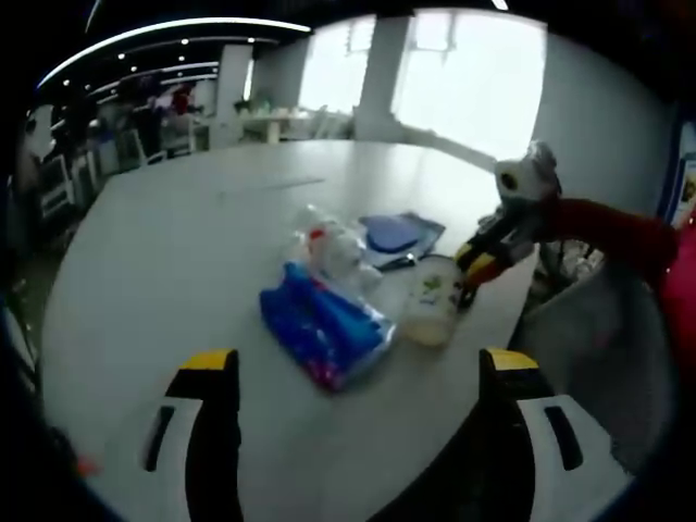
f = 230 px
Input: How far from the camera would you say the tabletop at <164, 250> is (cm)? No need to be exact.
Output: 27
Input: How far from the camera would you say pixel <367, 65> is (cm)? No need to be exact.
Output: 249
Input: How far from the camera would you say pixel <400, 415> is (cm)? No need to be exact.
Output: 17
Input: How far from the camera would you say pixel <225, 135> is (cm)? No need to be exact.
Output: 234
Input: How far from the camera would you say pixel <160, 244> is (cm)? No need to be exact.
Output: 28
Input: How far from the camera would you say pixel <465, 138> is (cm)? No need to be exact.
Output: 204
